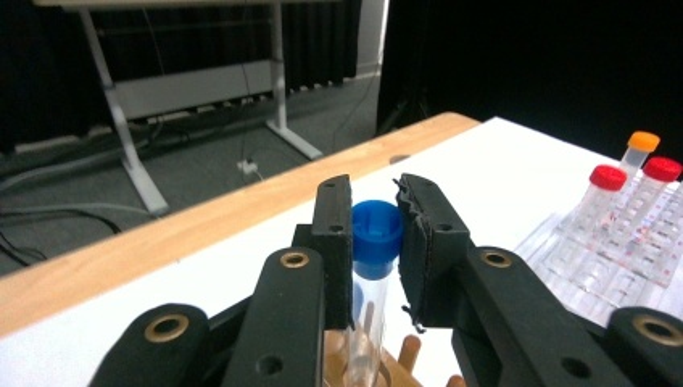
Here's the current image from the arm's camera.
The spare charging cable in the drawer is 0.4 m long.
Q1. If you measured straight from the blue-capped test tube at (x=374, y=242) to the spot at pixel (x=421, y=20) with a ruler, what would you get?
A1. 1.42 meters.

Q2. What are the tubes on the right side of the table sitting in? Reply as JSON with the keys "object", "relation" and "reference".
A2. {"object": "capped tubes", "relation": "in", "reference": "clear rack"}

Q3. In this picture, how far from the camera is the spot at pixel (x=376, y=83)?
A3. 2.76 meters.

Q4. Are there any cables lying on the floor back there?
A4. Yes, there are cables on the floor.

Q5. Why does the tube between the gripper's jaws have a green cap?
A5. Its cap is blue, not green.

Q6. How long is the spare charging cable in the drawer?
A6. 0.4 m

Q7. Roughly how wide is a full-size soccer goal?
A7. A full-size soccer goal is about 7.3 metres wide.

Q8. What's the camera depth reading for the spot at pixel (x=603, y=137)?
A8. 0.91 meters.

